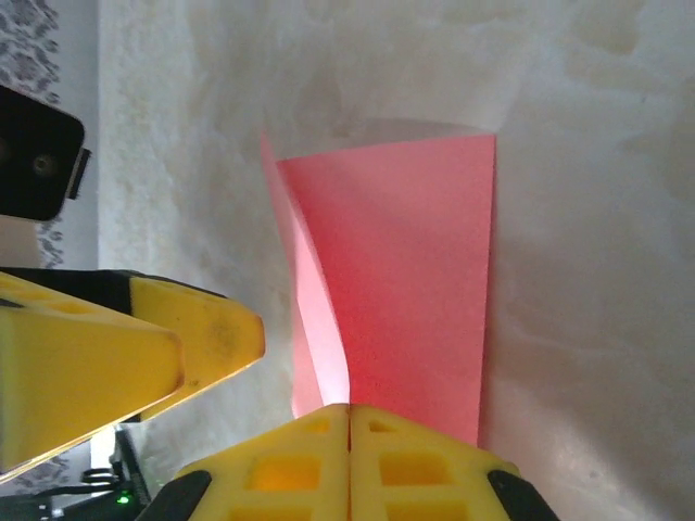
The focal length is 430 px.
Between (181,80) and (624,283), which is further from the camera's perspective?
(181,80)

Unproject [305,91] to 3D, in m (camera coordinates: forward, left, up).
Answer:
(0.167, 0.017, 0.068)

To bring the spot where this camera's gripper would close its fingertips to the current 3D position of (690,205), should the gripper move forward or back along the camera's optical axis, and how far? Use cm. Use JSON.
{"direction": "back", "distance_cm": 1.8}

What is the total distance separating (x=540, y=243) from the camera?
9.7 centimetres

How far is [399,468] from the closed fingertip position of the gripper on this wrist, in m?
0.024

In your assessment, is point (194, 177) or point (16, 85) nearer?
point (194, 177)

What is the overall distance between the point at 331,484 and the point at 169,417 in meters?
0.322

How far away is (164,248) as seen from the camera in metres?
0.324

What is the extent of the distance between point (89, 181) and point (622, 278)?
2.120ft

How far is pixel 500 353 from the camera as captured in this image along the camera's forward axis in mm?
107

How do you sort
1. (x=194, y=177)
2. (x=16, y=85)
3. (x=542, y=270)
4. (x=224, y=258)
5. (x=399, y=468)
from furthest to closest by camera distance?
(x=16, y=85) → (x=194, y=177) → (x=224, y=258) → (x=542, y=270) → (x=399, y=468)

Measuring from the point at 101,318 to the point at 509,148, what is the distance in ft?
0.354

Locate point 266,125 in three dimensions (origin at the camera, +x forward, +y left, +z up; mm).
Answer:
(193, 37, 63)

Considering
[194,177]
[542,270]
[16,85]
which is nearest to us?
[542,270]

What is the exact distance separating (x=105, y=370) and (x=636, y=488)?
117 millimetres

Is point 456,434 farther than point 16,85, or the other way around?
point 16,85

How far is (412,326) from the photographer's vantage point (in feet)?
0.399

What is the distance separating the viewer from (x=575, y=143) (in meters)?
0.090

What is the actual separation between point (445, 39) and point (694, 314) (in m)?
0.087

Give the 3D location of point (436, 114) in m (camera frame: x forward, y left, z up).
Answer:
(0.118, -0.025, 0.042)

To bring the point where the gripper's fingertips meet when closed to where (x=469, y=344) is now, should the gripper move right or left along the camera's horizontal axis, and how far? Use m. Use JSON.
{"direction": "right", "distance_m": 0.031}

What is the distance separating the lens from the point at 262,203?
0.657 feet

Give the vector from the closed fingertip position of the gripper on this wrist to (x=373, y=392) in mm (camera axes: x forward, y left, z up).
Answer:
(34, -7, -3)

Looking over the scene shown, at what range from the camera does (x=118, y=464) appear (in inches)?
17.88

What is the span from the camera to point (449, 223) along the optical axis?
0.114 metres

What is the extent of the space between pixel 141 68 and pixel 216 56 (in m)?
0.161

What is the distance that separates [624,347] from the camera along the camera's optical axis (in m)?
0.085
